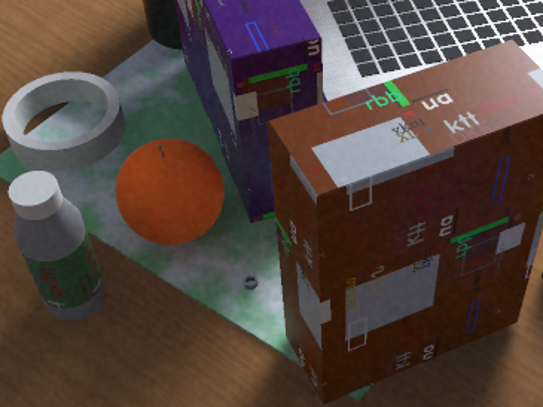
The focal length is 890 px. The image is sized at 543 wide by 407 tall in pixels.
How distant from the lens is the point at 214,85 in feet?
2.155

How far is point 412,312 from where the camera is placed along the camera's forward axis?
0.527 meters

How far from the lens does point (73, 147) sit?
705 mm

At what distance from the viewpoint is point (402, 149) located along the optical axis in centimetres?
43.5

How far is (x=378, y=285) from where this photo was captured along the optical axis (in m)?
0.491

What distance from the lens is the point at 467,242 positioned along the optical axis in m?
0.499

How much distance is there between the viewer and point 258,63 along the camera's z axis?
0.566 m

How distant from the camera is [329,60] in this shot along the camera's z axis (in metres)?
0.777
